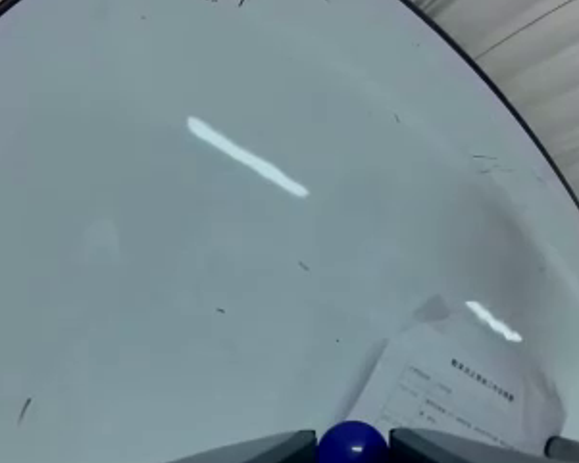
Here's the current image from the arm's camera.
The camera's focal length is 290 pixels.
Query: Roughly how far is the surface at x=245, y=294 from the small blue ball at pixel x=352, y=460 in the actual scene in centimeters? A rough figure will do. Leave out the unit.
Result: 16
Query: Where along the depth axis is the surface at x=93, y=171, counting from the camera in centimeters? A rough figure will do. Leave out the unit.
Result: 21
